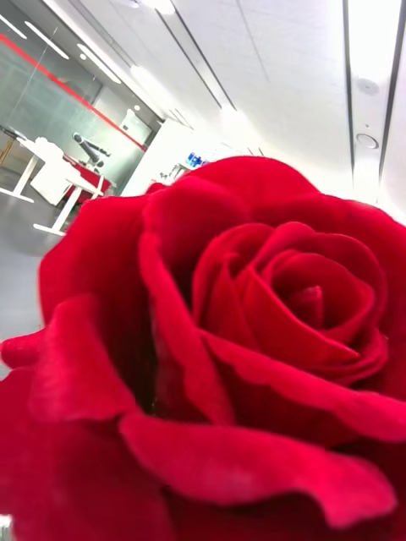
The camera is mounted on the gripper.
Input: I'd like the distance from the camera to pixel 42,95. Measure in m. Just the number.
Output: 5.21
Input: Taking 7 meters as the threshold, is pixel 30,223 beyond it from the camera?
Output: no
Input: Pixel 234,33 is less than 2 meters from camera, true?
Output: no
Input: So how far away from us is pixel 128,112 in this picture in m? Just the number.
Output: 6.06
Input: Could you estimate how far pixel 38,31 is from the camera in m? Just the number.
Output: 4.96
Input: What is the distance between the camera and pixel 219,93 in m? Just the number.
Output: 4.28
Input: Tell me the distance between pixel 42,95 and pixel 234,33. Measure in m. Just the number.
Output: 3.63
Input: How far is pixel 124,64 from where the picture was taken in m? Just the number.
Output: 5.18
